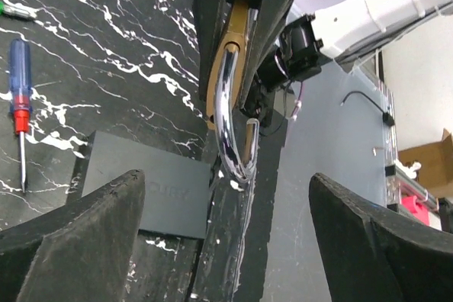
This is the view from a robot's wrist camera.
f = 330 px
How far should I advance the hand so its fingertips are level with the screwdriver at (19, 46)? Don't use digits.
twenty-one centimetres
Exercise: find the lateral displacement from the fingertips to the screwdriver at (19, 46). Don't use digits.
twenty-two centimetres left
